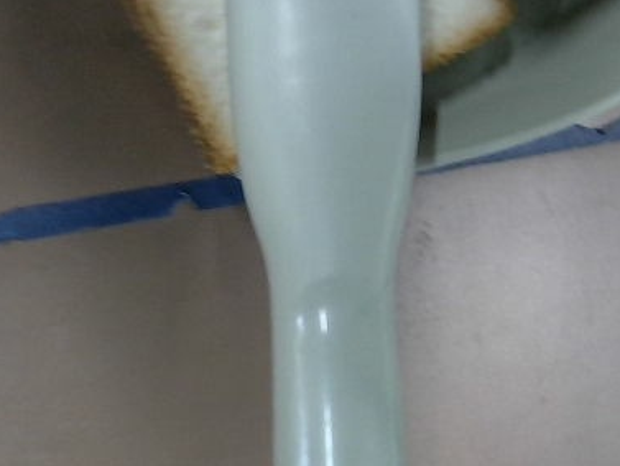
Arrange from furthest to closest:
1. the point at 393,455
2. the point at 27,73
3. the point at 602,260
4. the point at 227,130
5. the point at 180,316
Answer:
1. the point at 602,260
2. the point at 180,316
3. the point at 27,73
4. the point at 227,130
5. the point at 393,455

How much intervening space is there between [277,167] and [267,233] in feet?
0.038

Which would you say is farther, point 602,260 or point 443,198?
point 602,260

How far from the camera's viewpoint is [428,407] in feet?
0.983

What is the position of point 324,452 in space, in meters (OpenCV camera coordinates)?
(0.002, 0.036, 0.124)

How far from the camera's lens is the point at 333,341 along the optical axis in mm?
127

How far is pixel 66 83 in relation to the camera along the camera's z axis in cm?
22.4

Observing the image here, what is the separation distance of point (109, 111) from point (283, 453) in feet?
0.455

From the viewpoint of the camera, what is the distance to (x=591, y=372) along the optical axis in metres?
0.333

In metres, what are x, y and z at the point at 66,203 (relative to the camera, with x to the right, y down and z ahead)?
(-0.074, -0.009, 0.230)

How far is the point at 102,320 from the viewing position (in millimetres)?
240

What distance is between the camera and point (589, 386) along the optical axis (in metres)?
0.334

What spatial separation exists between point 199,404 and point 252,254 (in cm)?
5.5

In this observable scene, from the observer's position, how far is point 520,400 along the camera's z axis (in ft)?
1.046

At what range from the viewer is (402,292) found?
0.285 meters

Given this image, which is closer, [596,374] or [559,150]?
[559,150]

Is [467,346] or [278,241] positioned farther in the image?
[467,346]

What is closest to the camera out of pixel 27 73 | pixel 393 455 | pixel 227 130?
pixel 393 455

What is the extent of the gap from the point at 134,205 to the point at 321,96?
0.124m

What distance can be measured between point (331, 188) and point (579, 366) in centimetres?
23.9

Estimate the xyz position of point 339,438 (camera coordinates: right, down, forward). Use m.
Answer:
(0.005, 0.034, 0.124)

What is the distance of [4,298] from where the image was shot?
226 millimetres

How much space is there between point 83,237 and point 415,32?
136 millimetres
